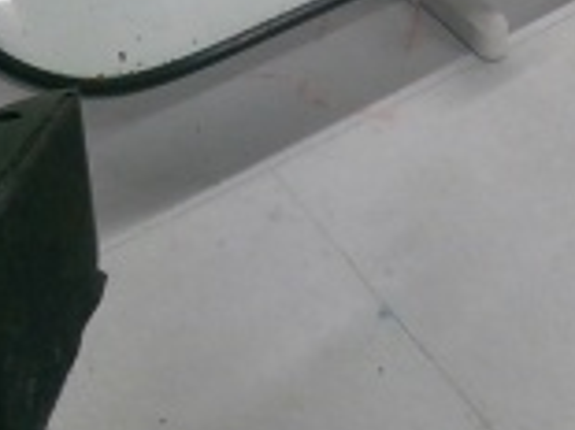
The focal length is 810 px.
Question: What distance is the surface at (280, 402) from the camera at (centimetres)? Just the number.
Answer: 15.1

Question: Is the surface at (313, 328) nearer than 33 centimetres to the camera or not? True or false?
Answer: true

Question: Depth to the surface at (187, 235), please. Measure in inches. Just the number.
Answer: 6.7

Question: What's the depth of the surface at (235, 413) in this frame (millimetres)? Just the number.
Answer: 149

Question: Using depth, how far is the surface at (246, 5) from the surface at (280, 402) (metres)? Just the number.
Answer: 0.079

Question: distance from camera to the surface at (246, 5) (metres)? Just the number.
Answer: 0.164

